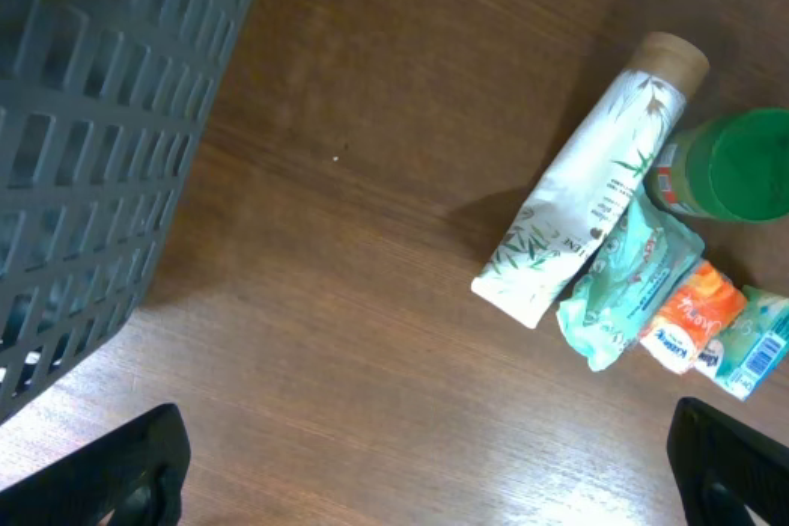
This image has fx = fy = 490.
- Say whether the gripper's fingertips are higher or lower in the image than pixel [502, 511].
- higher
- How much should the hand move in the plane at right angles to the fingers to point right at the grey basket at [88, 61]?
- left by 4.8 inches and up by 2.3 inches
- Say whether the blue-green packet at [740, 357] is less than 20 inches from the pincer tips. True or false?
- true
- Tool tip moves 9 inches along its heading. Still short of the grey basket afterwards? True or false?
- false
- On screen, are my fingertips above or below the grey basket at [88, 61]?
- below
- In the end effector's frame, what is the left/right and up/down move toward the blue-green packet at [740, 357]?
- right by 8.4 inches and down by 5.4 inches
